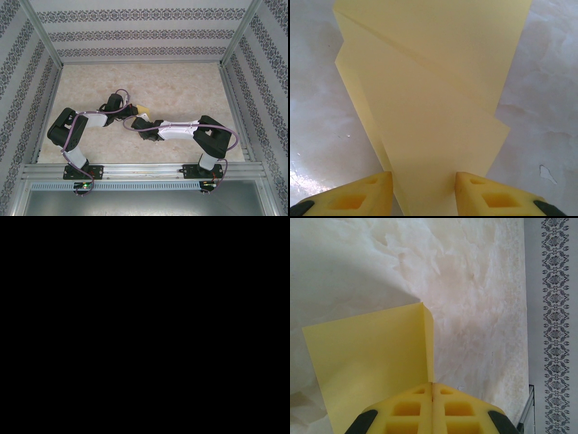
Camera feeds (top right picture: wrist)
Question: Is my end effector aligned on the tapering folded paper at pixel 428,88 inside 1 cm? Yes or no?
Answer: no

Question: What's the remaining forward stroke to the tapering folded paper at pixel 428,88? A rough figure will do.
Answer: 4 cm

